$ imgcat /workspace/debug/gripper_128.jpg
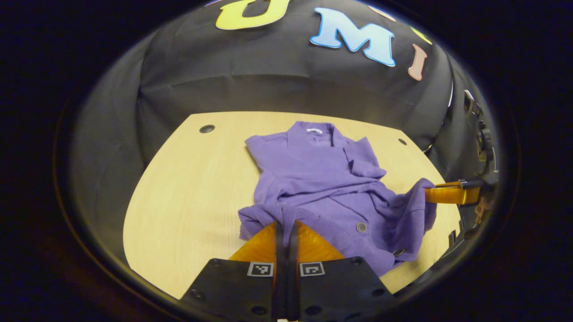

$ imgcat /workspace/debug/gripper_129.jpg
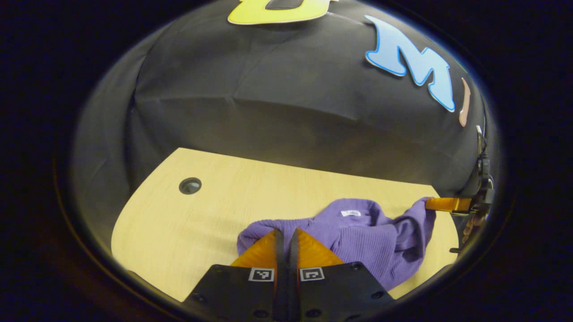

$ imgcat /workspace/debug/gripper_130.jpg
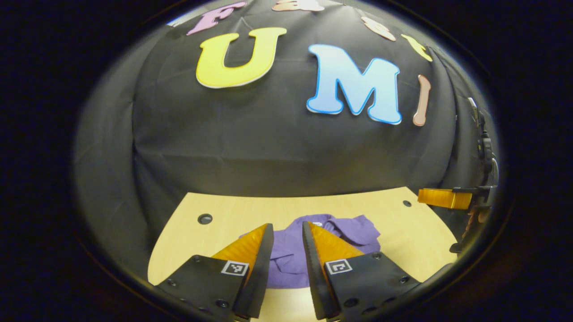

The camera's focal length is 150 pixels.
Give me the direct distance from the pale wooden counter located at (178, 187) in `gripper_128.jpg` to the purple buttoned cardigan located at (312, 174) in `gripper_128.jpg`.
Around 33.1 centimeters

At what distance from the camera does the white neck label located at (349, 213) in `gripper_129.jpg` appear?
Around 28.7 centimeters

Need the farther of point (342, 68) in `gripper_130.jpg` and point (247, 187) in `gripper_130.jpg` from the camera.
Point (247, 187) in `gripper_130.jpg`

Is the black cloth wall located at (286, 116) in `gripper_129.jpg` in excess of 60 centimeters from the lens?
No

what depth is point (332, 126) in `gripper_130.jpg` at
Around 47.9 centimeters

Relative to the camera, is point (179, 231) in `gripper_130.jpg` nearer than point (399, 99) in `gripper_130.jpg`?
Yes

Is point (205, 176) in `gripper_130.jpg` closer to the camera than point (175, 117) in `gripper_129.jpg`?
No

